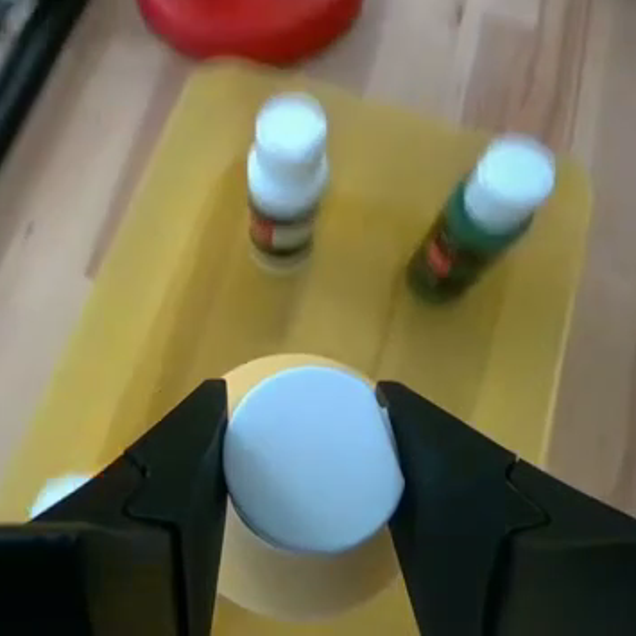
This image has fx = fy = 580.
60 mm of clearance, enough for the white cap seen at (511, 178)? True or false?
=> true
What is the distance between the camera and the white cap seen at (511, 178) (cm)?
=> 21 cm
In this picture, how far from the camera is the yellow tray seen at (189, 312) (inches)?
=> 12 in
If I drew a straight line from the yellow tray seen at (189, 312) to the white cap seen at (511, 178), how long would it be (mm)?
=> 163 mm
